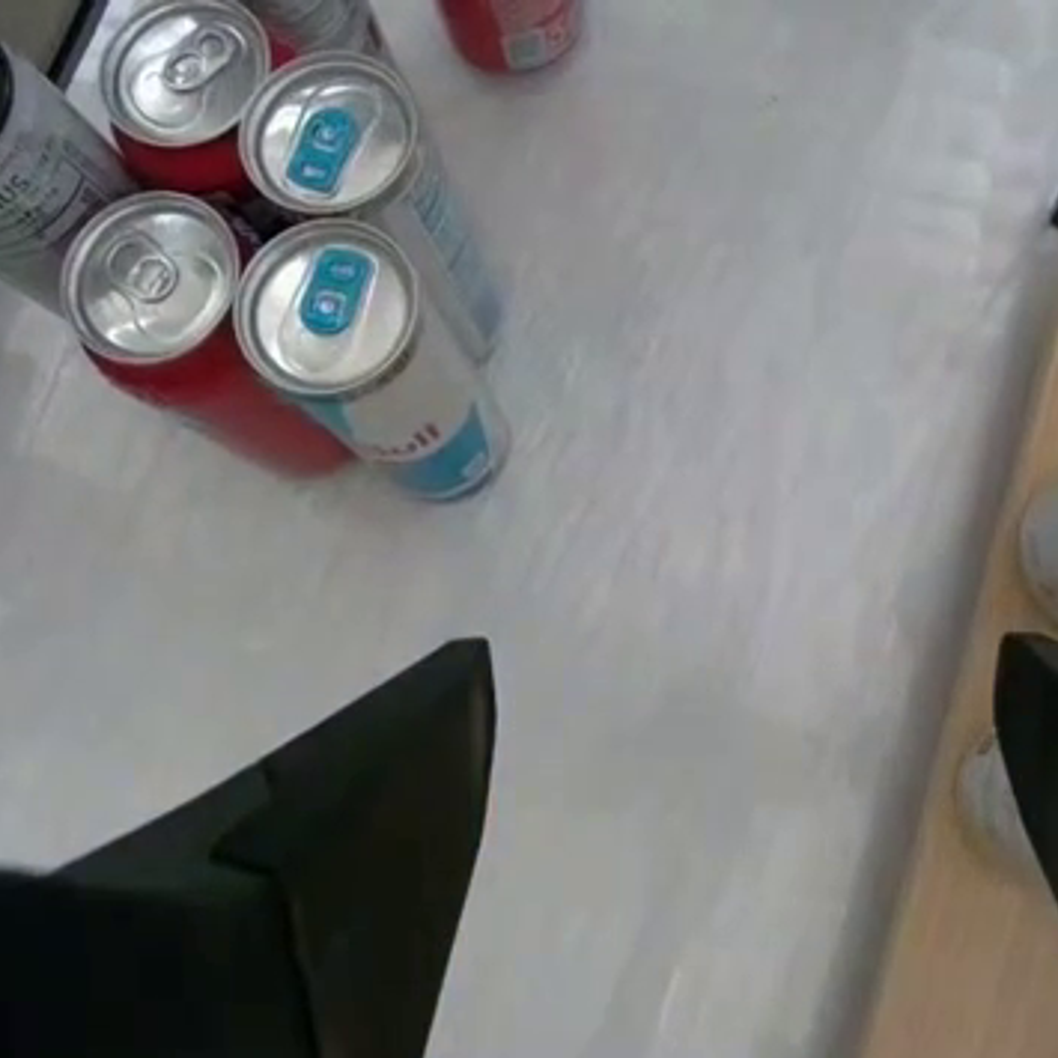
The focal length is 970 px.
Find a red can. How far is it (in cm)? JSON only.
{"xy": [153, 269], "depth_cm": 28.3}
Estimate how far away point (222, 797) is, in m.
0.070
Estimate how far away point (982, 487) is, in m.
0.386
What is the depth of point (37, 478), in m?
0.403
